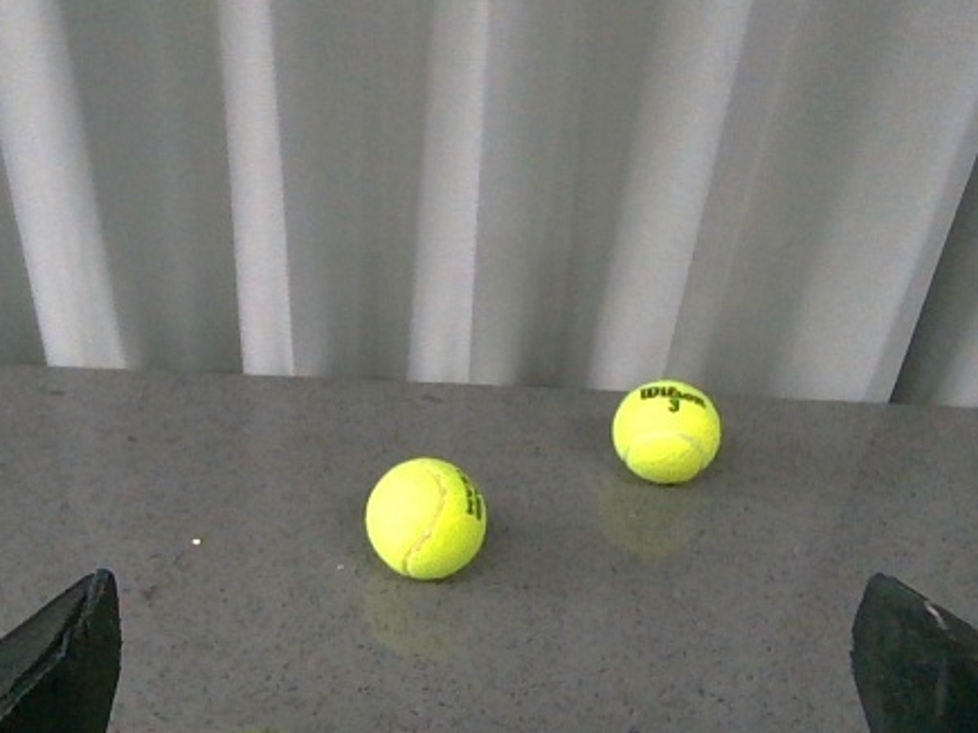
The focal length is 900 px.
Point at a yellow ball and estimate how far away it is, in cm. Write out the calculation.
Position in the image: (426, 520)
Edges: (385, 560), (469, 476)
Size in the image = √((469 − 385)² + (560 − 476)²) = 119 px
Real size ≈ 6.5 cm
Distance from the camera = focal length × real size / size in the image = 900 × 6.5 / 119 = 49.2 cm
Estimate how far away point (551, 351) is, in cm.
72.8
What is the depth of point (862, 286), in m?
0.670
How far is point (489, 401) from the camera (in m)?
0.698
